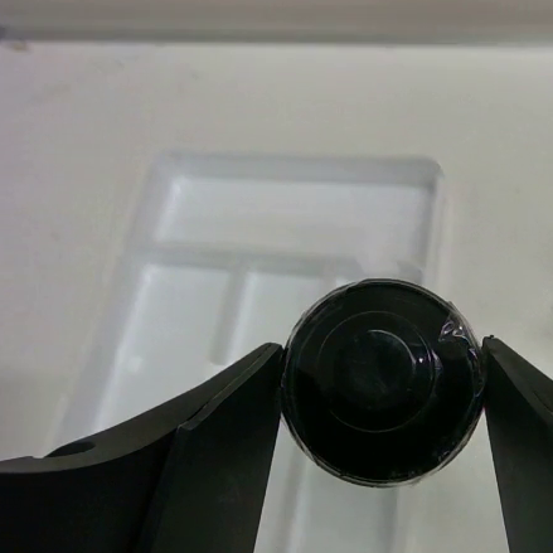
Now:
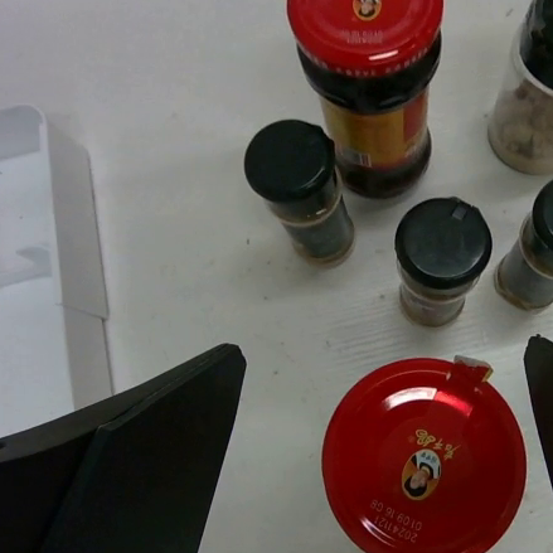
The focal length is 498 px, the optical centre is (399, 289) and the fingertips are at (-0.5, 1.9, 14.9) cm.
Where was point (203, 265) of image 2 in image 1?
[513, 315]
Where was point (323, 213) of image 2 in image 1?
out of view
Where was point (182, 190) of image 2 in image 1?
[511, 250]
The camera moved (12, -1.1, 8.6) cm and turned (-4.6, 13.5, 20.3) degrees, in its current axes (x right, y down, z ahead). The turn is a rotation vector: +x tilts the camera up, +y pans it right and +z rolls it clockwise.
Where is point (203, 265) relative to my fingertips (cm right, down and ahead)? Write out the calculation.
Same point in image 1: (513, 315)
Lens distortion: small
Without the rotation = (513, 315) rotated by (4.6, -13.5, -20.3) degrees = (391, 256)
Disparity in x = 391 - 203 = 188 px
Pixels from centre = 391 - 399 = -8 px
Depth = (focal length · move right - pixels from centre · move ahead) / disparity = (498 · 12 - (-8) · 8.6) / 188 = (5976 - (-68.8)) / 188 = 6044.8 / 188 = 32.2 cm
Right of the camera = (x - centre x) · depth / focal length = (203 - 399) · 32.2 / 498 = -12.7 cm
Down from the camera = (y - centre y) · depth / focal length = (265 - 289) · 32.2 / 498 = -1.6 cm
Offset = (right, down, depth) - fingertips = (-12.7, -1.6, 32.2) - (-0.5, 1.9, 14.9) = (-12.2, -3.5, 17.3) cm
Between the fingers? no
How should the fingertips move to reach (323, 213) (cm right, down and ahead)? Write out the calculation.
Same point in image 1: out of view, so can't triangulate
Estimated depth ≈ 24.5 cm
Right of the camera = (x - centre x) · depth / focal length = (323 - 399) · 24.5 / 498 = -3.7 cm
Down from the camera = (y - centre y) · depth / focal length = (213 - 289) · 24.5 / 498 = -3.7 cm
Offset = (right, down, depth) - fingertips = (-3.7, -3.7, 24.5) - (-0.5, 1.9, 14.9) = (-3.2, -5.6, 9.6) cm
Between the fingers? no
